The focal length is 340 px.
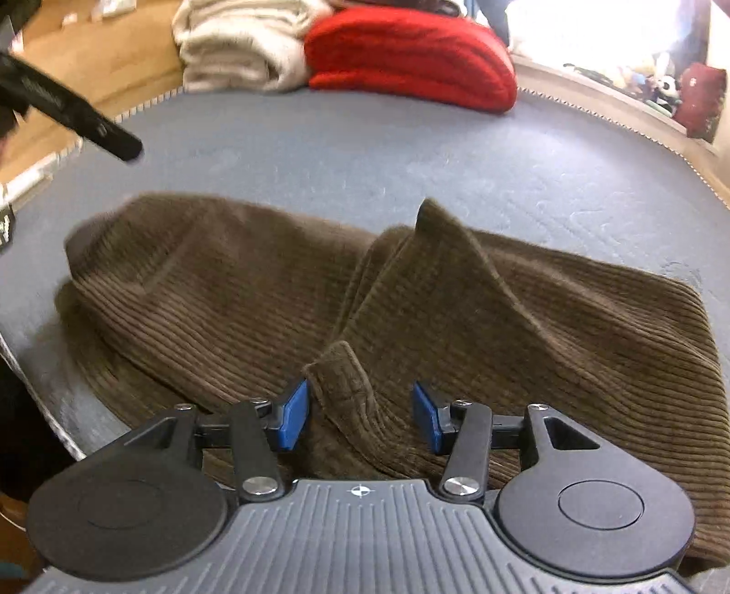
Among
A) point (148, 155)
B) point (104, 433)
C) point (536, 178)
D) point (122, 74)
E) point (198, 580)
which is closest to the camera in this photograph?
point (198, 580)

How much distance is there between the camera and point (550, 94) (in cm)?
105.1

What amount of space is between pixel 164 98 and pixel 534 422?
5.168 feet

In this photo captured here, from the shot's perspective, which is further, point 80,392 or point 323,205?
point 323,205

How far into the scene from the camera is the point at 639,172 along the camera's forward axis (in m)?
0.602

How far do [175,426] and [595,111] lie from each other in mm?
1625

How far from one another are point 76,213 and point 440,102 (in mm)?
929

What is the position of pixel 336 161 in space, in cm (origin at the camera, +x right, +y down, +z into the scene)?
(-4.1, -23.2, 49.5)

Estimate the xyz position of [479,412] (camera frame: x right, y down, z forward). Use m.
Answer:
(0.034, 0.029, 0.092)

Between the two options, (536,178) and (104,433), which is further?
(536,178)

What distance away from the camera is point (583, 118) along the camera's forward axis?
918 mm

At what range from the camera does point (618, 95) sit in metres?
0.898

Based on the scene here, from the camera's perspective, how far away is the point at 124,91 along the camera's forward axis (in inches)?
33.49

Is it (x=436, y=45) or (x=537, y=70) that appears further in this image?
(x=537, y=70)

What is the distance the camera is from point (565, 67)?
111.7cm

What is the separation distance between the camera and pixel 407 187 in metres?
0.435

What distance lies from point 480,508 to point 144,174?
702 mm

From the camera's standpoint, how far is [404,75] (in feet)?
2.615

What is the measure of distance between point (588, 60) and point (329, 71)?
1273mm

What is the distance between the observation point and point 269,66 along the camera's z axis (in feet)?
2.843

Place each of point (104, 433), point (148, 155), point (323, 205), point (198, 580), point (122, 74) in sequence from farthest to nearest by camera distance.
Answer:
point (122, 74) → point (148, 155) → point (323, 205) → point (104, 433) → point (198, 580)

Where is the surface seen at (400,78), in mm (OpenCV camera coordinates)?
(107, -660, 806)

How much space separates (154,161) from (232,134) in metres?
0.178
